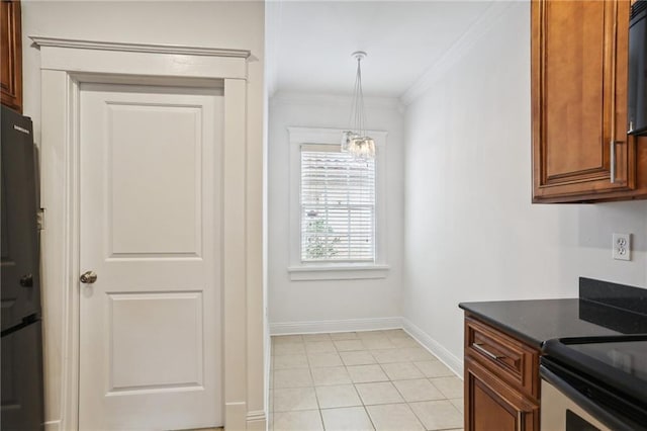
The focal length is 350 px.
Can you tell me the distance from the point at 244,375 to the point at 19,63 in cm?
220

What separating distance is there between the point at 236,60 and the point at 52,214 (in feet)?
4.58

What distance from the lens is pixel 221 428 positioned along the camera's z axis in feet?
7.18

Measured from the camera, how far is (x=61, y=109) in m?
2.00

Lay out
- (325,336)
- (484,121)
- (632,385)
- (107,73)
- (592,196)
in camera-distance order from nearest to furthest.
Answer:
(632,385) → (592,196) → (107,73) → (484,121) → (325,336)

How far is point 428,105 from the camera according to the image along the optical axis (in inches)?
144

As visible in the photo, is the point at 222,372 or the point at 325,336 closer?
the point at 222,372

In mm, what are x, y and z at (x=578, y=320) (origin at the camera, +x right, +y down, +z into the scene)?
(1044, 428, 1417)

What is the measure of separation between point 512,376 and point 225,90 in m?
2.05

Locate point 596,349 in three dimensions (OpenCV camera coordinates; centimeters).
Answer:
(86, 42, 109)

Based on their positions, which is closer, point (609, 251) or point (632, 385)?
point (632, 385)

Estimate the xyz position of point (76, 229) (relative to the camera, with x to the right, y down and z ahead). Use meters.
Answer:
(-1.48, 0.08, 2.07)

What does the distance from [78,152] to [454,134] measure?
285 centimetres

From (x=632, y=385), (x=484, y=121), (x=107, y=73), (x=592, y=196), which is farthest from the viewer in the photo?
(x=484, y=121)

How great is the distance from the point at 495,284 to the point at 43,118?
309cm

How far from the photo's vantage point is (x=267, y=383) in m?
2.65

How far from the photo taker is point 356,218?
4309 mm

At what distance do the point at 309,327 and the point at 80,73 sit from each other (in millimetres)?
3294

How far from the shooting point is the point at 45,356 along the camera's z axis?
1.98 meters

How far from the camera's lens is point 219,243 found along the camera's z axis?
7.24 feet

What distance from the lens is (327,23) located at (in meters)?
2.70

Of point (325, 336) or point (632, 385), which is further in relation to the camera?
point (325, 336)

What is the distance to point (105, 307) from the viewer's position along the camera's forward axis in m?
2.11
